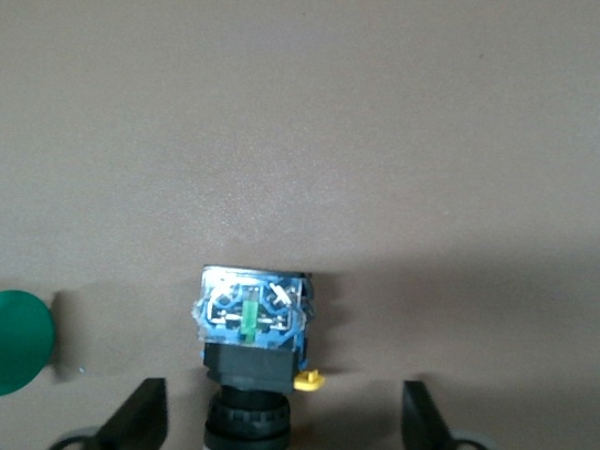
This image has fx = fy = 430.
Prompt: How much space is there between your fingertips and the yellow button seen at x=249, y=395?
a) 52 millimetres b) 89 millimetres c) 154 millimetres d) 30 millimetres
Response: d

